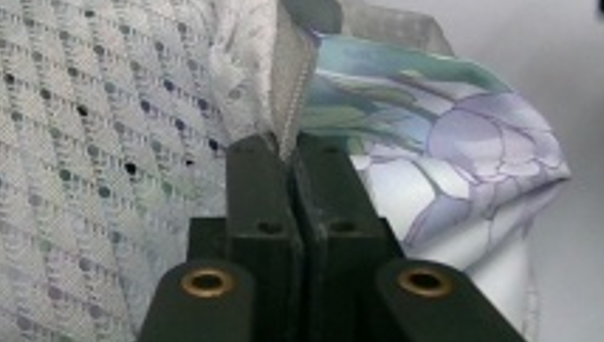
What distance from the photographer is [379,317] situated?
0.07 metres

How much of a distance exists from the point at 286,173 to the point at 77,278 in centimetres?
4.5

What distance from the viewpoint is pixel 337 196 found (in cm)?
8.8

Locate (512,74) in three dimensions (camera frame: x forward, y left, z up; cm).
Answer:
(25.0, -8.0, 3.8)

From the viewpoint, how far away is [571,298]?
195 millimetres

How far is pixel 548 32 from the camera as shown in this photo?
0.27 m

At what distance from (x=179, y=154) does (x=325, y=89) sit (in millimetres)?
36

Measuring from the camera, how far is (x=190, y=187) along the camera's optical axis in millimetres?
121

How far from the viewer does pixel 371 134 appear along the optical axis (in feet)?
0.44

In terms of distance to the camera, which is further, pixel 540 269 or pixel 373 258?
pixel 540 269

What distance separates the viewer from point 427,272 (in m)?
0.07

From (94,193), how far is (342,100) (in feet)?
0.18

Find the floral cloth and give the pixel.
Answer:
(453,142)

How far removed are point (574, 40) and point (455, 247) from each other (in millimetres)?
175

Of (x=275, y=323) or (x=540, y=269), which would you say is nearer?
(x=275, y=323)

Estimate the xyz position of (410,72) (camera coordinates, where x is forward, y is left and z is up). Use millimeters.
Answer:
(138, -23, 22)

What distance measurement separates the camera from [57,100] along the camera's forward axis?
4.63 inches

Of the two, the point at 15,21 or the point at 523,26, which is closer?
the point at 15,21
